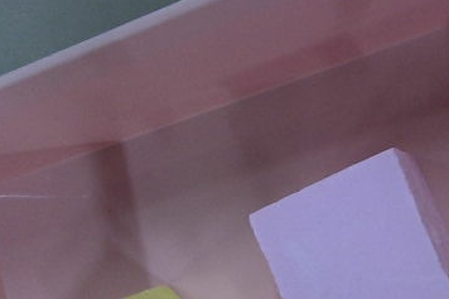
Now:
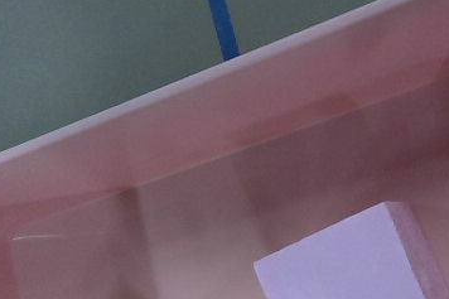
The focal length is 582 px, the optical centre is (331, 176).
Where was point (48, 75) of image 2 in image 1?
[29, 22]
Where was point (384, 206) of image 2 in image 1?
[392, 152]
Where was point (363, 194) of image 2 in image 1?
[367, 149]
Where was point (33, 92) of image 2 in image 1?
[12, 41]
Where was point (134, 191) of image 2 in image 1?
[120, 146]
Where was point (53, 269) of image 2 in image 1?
[34, 229]
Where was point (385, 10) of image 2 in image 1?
out of view
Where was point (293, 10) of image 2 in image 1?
out of view
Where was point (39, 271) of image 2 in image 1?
[19, 232]
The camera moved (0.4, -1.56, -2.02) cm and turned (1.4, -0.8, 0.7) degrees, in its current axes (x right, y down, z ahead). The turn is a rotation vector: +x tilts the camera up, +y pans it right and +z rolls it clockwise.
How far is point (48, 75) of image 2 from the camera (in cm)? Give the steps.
In image 1: (29, 22)
Lens distortion: small
Without the rotation = (29, 22) rotated by (-1.4, 0.8, -0.7) degrees = (39, 42)
Disparity in y = 42 - 75 = -33 px
Pixels from centre = 42 - 176 = -134 px
Depth = (focal length * move down - pixels from centre * move ahead) / disparity = (582 * (-1.56) - (-134) * (-2.02)) / (-33) = (-907.92 - 270.68) / (-33) = -1178.6 / (-33) = 35.7 cm
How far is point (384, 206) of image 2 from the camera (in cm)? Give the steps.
In image 1: (392, 152)
Lens distortion: small
Without the rotation = (392, 152) rotated by (-1.4, 0.8, -0.7) degrees = (400, 165)
Disparity in y = 165 - 206 = -41 px
Pixels from centre = 165 - 176 = -11 px
Depth = (focal length * move down - pixels from centre * move ahead) / disparity = (582 * (-1.56) - (-11) * (-2.02)) / (-41) = (-907.92 - 22.22) / (-41) = -930.14 / (-41) = 22.7 cm
